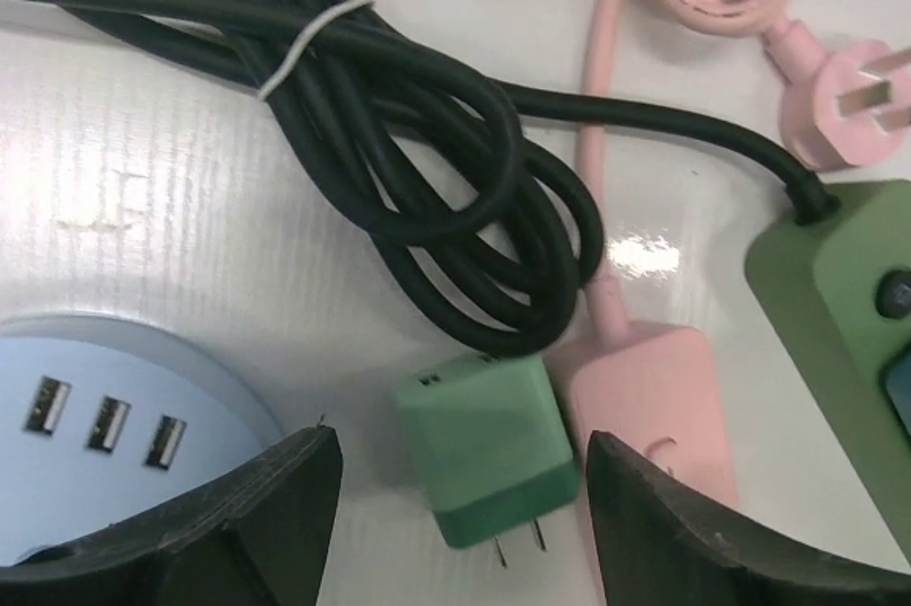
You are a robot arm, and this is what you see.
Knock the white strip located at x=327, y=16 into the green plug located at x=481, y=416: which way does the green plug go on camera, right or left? Right.
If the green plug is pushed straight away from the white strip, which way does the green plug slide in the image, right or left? Right.
